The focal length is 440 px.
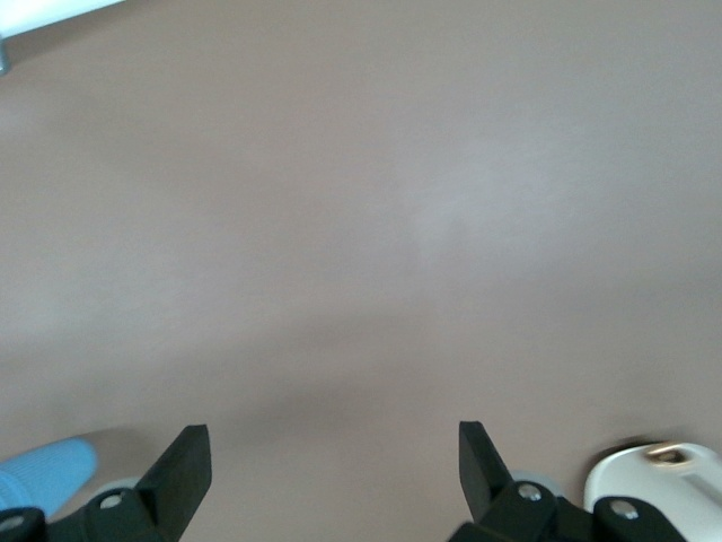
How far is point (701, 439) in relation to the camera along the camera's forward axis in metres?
0.46

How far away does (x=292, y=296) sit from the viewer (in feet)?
1.59

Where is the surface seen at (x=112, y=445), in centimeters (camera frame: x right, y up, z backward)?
(-29.5, -20.3, -50.8)

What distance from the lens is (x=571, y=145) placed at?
1.499 feet

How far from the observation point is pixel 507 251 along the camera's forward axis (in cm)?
46.6

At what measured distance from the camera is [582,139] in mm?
456

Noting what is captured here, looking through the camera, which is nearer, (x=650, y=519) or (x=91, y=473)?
(x=650, y=519)

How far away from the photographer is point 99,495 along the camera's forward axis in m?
0.11

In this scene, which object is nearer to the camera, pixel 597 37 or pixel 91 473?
pixel 597 37

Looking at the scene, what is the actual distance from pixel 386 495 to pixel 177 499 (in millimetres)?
415

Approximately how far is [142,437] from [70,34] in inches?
18.42

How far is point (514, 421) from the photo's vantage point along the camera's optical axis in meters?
0.47

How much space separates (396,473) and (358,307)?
0.626 ft

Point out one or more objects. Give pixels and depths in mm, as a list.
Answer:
- blue cups (44, 475): 439 mm

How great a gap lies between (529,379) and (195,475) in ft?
1.34

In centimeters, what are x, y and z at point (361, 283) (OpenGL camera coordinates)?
(-0.3, -1.2, -47.9)

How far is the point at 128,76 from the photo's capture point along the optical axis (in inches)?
19.21
